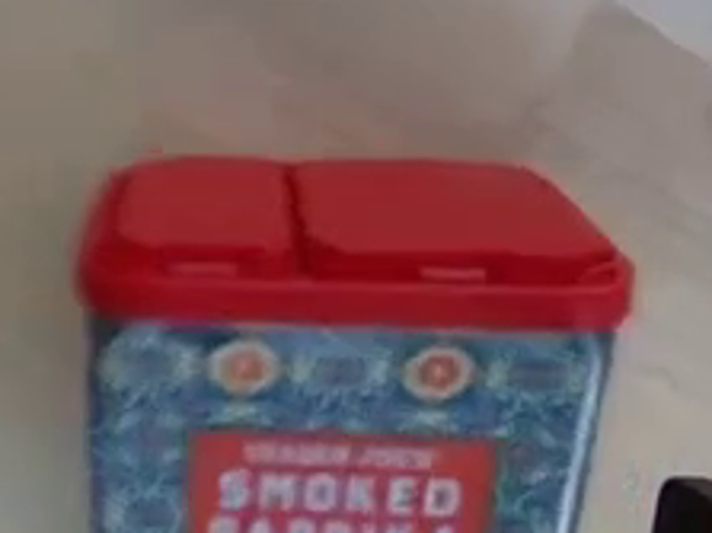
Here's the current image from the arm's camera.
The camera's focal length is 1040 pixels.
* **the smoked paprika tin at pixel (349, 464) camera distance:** 5.0 inches
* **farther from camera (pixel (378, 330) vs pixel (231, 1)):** Pixel (231, 1)
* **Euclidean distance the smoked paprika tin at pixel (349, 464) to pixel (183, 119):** 2.3 inches
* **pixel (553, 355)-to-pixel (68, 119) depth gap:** 1.2 inches
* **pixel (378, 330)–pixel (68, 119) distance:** 2.5 inches
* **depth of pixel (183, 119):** 6.1 inches
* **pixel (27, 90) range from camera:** 5.9 inches
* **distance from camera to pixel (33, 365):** 6.5 inches
